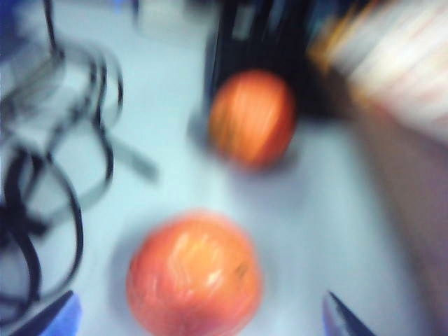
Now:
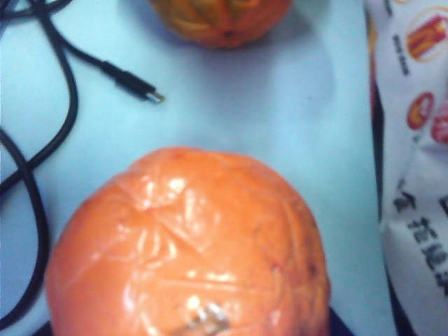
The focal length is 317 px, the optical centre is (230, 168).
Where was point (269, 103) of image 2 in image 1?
[225, 186]
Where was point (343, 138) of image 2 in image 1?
[266, 210]
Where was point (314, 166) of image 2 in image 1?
[249, 223]
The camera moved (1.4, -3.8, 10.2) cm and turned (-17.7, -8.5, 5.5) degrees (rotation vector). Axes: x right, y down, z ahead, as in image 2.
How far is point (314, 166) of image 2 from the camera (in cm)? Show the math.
Match in image 1: (249, 223)
Lens distortion: small
Without the rotation = (249, 223) rotated by (17.7, 8.5, -5.5) degrees = (298, 120)
Disparity in y = 120 - 166 = -46 px
Pixels from centre = 120 - 168 = -48 px
Depth = (focal length * move down - pixels from centre * move ahead) / disparity = (317 * (-3.8) - (-48) * 10.2) / (-46) = (-1204.6 - (-489.6)) / (-46) = -715 / (-46) = 15.5 cm
